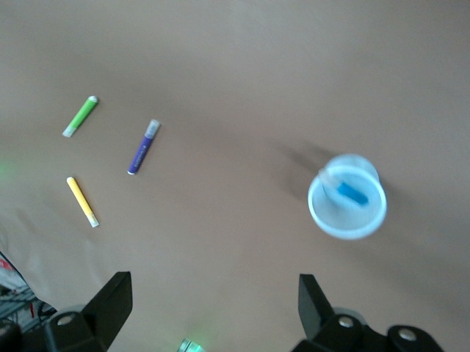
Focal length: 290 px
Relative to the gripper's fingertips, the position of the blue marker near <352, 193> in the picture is higher.
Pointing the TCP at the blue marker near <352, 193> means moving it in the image up.
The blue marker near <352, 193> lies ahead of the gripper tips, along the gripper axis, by 8.5 inches.
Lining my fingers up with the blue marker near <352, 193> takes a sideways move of 6.6 inches right.
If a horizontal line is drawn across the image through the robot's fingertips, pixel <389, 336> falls below it.
